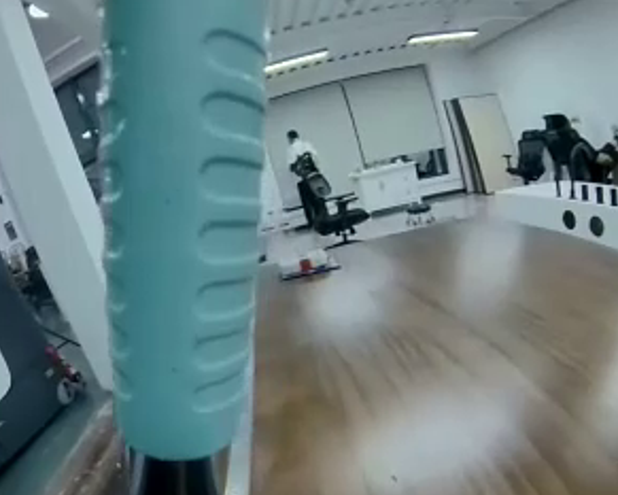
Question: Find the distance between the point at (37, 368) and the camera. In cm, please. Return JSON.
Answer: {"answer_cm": 90.8}

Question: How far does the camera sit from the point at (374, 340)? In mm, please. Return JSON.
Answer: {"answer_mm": 353}

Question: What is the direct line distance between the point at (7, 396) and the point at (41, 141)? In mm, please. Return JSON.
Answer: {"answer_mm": 986}

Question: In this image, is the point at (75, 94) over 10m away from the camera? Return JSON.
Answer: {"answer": false}

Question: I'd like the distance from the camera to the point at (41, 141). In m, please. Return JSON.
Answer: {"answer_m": 0.930}

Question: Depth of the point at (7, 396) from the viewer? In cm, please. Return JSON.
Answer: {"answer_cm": 71.2}

